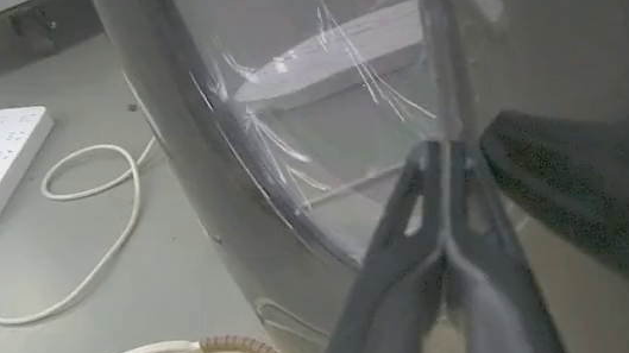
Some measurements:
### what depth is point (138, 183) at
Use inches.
35.5 inches

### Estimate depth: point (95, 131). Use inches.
40.4 inches

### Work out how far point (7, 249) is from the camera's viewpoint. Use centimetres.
85.9 centimetres

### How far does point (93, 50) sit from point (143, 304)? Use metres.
0.667 metres

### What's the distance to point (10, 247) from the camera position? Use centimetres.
86.1 centimetres

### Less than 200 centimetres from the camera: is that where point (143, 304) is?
yes

